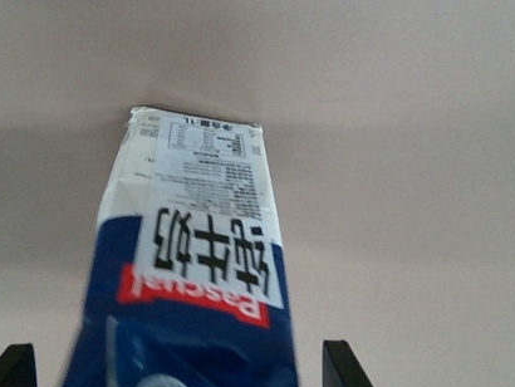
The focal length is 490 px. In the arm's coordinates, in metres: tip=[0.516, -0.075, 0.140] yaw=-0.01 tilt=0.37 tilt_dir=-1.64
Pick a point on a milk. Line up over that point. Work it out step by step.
Milk: pixel (190, 298)
Going straight down, the gripper lands at: (195, 161)
Error right in the picture ≈ 0.005 m
Error up in the picture ≈ 0.024 m (measured in the arm's xy plane; from this camera angle, the point appears below the landing spot)
Picture right, in the arm's axes = (cos(yaw), sin(yaw)) = (cos(-0.01), sin(-0.01)) = (1.000, -0.010)
Picture up, in the arm's axes = (-sin(yaw), cos(yaw)) = (0.010, 1.000)
Move = error right × picture right + error up × picture up = 0.005 × (1.000, -0.010) + 0.024 × (0.010, 1.000) = (0.005, 0.024) m
Goal = tip + move = (0.516, -0.075) + (0.005, 0.024) = (0.521, -0.051) m
Distance to move = √(0.005² + 0.024²) = 0.025 m
Lined up before the move (within 0.02 m)? 0.025 ≥ 0.02, so no
